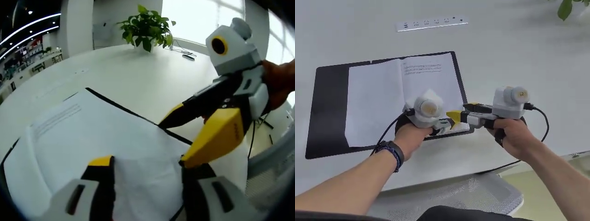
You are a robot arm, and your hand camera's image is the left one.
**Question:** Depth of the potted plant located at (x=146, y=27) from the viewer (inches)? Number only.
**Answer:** 19.9

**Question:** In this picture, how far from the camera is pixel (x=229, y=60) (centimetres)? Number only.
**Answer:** 9.3

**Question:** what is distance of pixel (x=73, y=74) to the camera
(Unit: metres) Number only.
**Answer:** 0.344

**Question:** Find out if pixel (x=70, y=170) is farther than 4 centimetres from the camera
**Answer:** Yes

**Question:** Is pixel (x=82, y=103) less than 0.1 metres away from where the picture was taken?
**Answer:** No

